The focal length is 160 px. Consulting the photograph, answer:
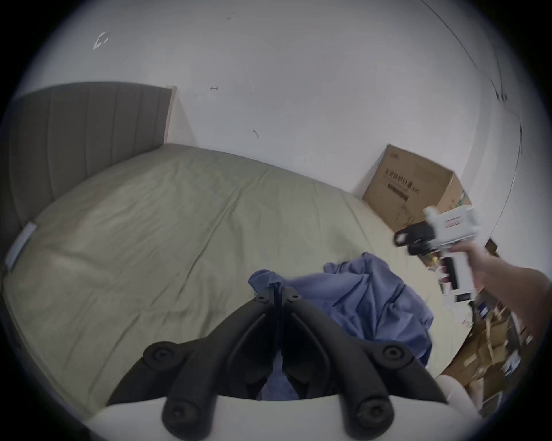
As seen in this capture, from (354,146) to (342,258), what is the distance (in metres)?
0.915

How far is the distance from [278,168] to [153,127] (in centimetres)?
77.8

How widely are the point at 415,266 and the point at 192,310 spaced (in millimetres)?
831

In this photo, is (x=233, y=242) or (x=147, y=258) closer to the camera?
(x=147, y=258)

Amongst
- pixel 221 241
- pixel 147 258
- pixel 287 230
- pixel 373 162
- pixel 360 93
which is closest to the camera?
pixel 147 258

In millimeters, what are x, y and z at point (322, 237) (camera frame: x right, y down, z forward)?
(134, 47, 465)

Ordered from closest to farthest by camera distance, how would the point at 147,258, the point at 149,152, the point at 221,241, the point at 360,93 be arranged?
the point at 147,258 → the point at 221,241 → the point at 149,152 → the point at 360,93

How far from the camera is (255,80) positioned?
0.712 metres

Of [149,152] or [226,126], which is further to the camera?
[226,126]

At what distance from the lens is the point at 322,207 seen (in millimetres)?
667

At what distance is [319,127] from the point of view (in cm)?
89.9

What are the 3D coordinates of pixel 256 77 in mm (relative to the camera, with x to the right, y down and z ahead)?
(-115, -835, 701)

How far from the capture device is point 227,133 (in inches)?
34.73

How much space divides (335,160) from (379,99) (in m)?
0.587

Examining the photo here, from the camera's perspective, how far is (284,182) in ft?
2.514

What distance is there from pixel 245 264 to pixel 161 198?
29.1cm

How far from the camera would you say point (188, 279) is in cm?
22.3

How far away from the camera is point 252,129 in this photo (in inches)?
34.85

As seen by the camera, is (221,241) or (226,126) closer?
(221,241)

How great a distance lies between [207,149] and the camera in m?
0.900

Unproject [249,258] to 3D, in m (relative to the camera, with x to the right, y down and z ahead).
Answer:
(-0.051, 0.072, 0.307)

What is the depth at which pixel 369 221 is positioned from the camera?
763 millimetres

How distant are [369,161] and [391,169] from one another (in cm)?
18.4
